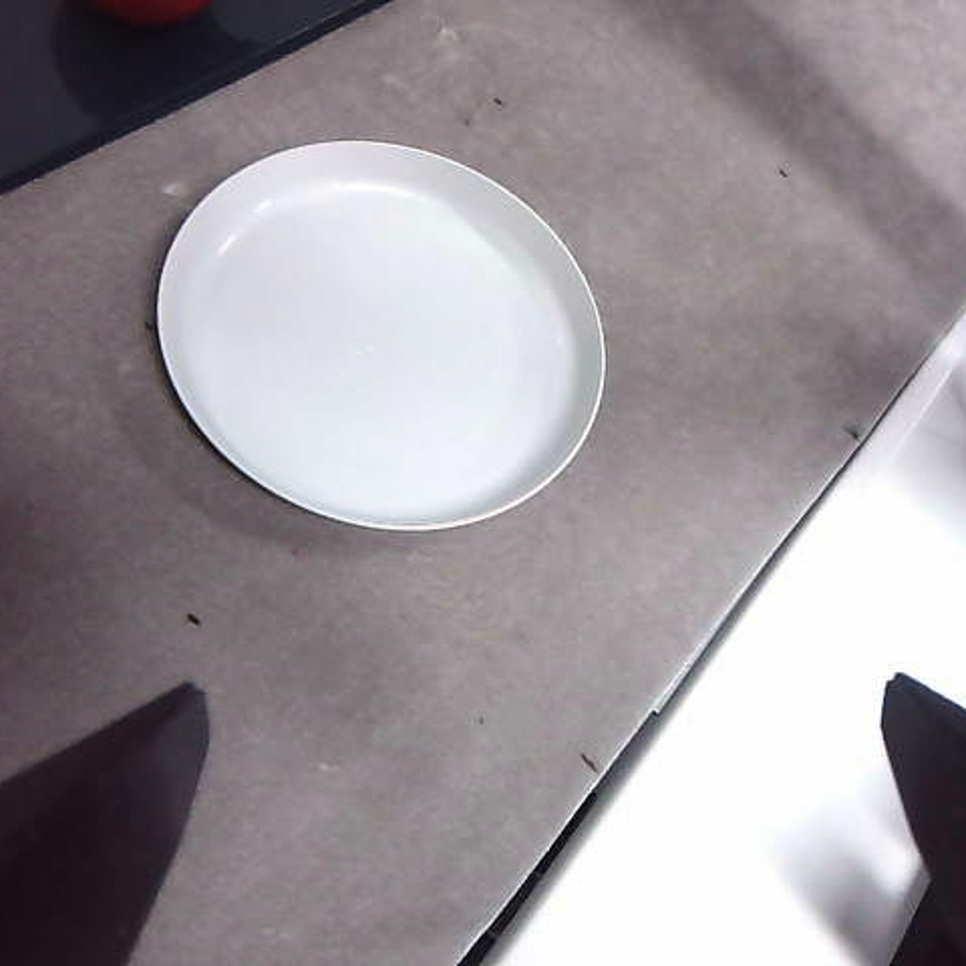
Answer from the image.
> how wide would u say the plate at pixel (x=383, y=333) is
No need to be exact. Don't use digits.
nineteen centimetres
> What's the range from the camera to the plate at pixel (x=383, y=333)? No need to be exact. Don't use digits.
forty centimetres
